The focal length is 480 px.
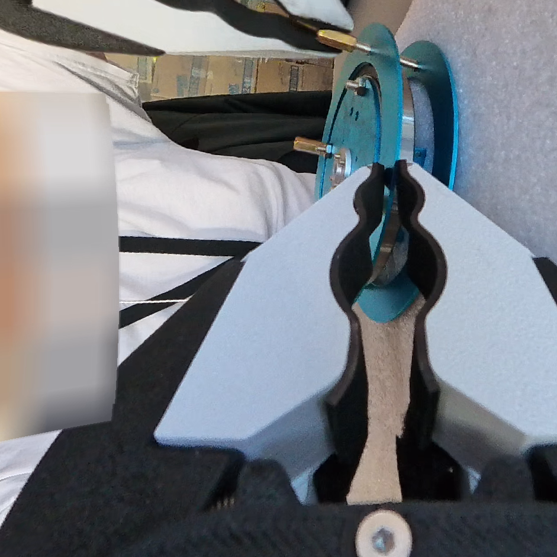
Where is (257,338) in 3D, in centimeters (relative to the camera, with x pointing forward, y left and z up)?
(8.4, 0.2, -0.9)

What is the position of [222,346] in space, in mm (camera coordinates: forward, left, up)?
(84, 8, -10)

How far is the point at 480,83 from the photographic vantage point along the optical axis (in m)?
0.128

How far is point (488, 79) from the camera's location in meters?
0.124

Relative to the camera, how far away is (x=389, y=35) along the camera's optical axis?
6.09 inches

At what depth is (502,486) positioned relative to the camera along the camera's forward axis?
0.188 ft

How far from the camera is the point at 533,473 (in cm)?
6.0

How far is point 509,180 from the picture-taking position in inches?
4.39

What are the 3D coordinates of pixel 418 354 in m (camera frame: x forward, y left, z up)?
(0.075, -0.023, -0.012)

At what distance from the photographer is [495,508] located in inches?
2.08

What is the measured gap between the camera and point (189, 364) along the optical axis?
83 millimetres

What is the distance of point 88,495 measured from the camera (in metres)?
0.069

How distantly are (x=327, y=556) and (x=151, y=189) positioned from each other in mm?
488
